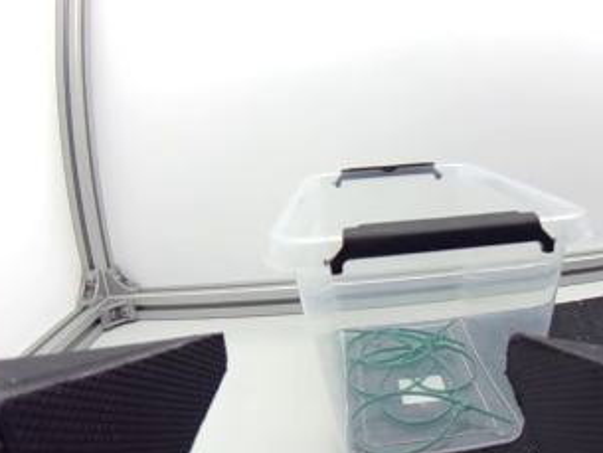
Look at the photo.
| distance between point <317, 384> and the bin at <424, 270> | 24 cm |
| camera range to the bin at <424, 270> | 23 cm |
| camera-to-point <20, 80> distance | 48 cm |
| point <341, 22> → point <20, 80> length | 44 cm |
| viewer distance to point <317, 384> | 43 cm |
